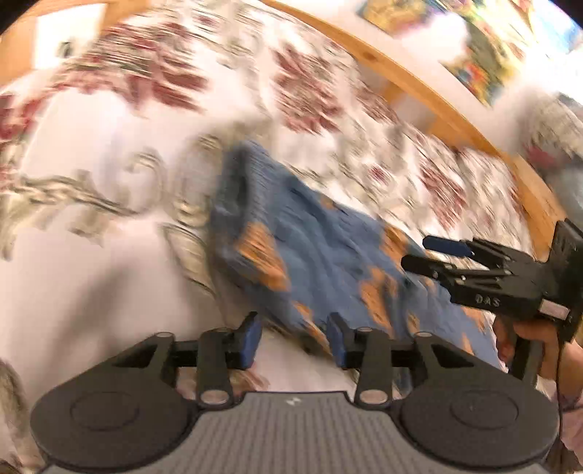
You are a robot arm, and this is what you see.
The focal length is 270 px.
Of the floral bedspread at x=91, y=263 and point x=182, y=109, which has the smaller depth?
the floral bedspread at x=91, y=263
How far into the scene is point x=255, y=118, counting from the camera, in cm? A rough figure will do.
approximately 27 centimeters
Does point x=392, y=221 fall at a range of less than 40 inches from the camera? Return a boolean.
true
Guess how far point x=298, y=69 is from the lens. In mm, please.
approximately 361 millimeters
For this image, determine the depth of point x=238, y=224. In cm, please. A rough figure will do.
approximately 19 centimeters
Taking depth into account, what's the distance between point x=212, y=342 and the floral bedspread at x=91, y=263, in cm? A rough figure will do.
approximately 8 centimeters
